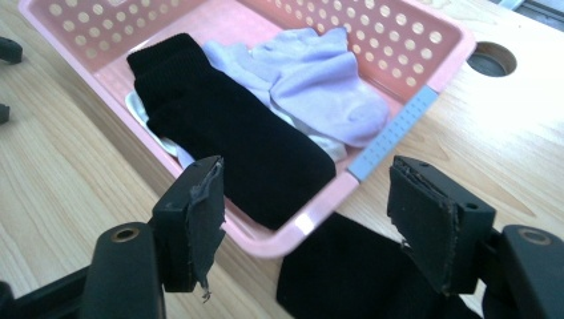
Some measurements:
Input: Give me the depth of the table located at 252,286.
Output: The camera is 207 mm from the table located at 252,286.
Input: Give me the depth of the spot at 458,41.
Output: The camera is 200 mm from the spot at 458,41.
Input: Give me the depth of the lavender sock located at 319,85.
Output: The camera is 263 mm from the lavender sock located at 319,85.
Input: Give me the depth of the black sock located at 240,140.
Output: The camera is 235 mm from the black sock located at 240,140.
Input: Give me the depth of the spot at 265,59.
Output: The camera is 289 mm from the spot at 265,59.
Input: Give me the depth of the spot at 315,23.
Output: The camera is 289 mm from the spot at 315,23.
Input: So is the spot at 65,21 further from the camera than 370 mm, would you say? Answer yes or no.
Output: no
